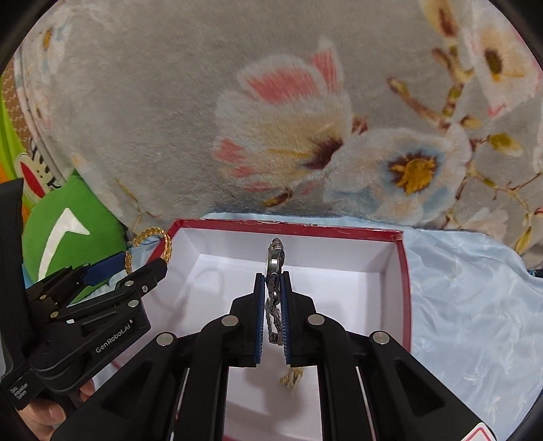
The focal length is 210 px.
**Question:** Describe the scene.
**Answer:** A black gripper reaches over an open box with a white interior and a red rim, with a dark, twisted strand at its fingertips. The box rests on a pale patterned cloth in front of grey fabric printed with large flowers. A gold beaded loop and part of a green cushion are visible on the left.

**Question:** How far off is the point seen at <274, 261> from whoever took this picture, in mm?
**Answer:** Its depth is about 130 mm.

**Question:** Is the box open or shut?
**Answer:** The box is open.

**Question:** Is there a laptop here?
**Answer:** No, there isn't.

